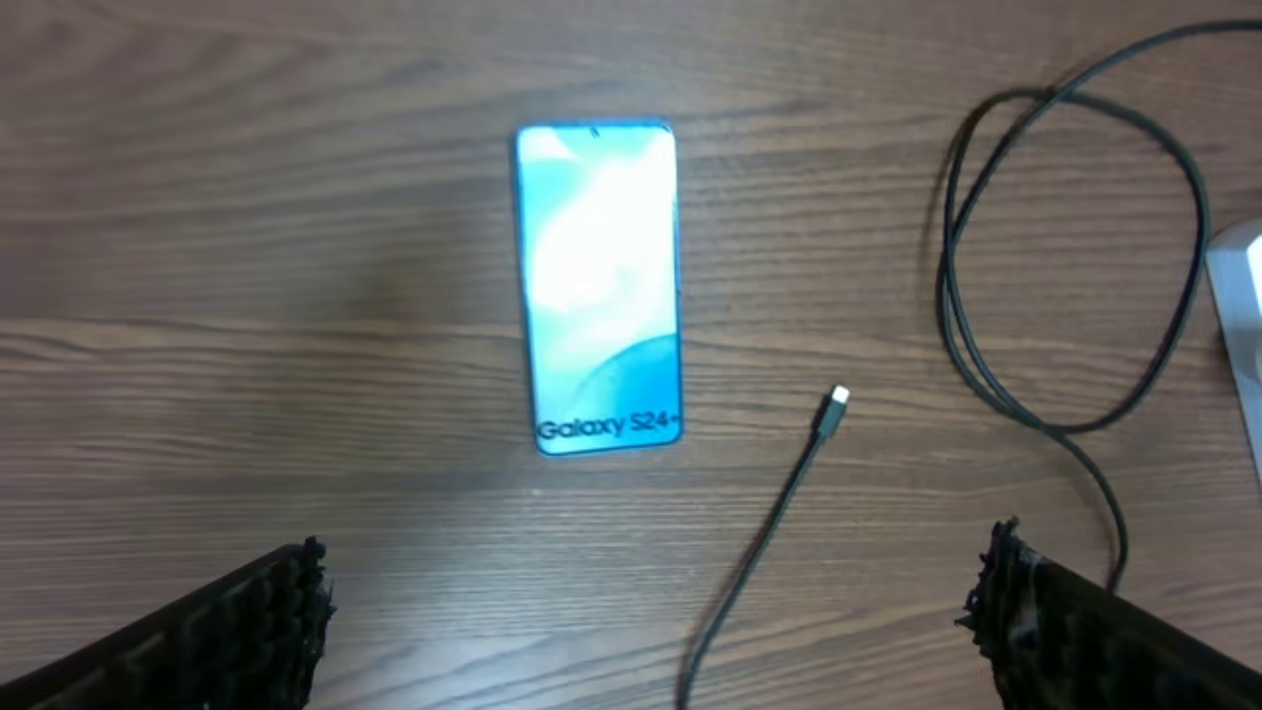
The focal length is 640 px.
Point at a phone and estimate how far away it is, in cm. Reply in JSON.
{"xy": [598, 213], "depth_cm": 30.2}
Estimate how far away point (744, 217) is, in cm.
32.6
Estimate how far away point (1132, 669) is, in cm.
6.7
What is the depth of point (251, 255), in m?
0.282
